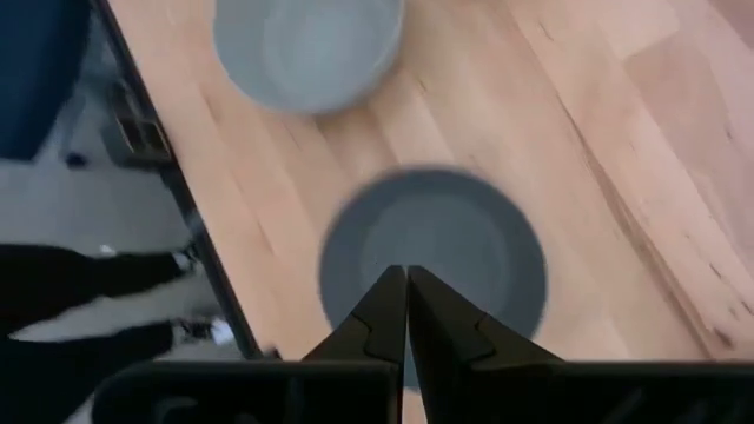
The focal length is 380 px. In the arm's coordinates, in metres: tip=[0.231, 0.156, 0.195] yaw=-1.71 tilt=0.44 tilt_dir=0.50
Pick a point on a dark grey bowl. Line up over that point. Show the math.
Dark grey bowl: at (430, 218)
Where the gripper would land: (457, 236)
Offset right in the picture ≈ -0.021 m
Offset up in the picture ≈ 0.014 m
Picture right, in the arm's axes = (cos(yaw), sin(yaw)) = (cos(-1.71), sin(-1.71)) = (-0.139, -0.990)
Picture up, in the arm's axes = (-sin(yaw), cos(yaw)) = (0.990, -0.139)
Move = offset right * picture right + offset up * picture up = -0.021 * (-0.139, -0.990) + 0.014 * (0.990, -0.139) = (0.017, 0.019) m
Goal = tip + move = (0.231, 0.156) + (0.017, 0.019) = (0.248, 0.175) m
Length of the move = sqrt(0.017^2 + 0.019^2) = 0.025 m
Lined up before the move (within 0.02 m)? 0.025 >= 0.02, so no
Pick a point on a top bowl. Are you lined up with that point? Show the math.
Top bowl: at (308, 51)
Where the gripper would land: (457, 236)
Offset right in the picture ≈ -0.133 m
Offset up in the picture ≈ 0.163 m
Picture right, in the arm's axes = (cos(yaw), sin(yaw)) = (cos(-1.71), sin(-1.71)) = (-0.139, -0.990)
Picture up, in the arm's axes = (-sin(yaw), cos(yaw)) = (0.990, -0.139)
Move = offset right * picture right + offset up * picture up = -0.133 * (-0.139, -0.990) + 0.163 * (0.990, -0.139) = (0.180, 0.109) m
Goal = tip + move = (0.231, 0.156) + (0.180, 0.109) = (0.411, 0.265) m
Length of the move = sqrt(0.180^2 + 0.109^2) = 0.210 m
Lined up (within 0.02 m)? 0.210 >= 0.02, so no
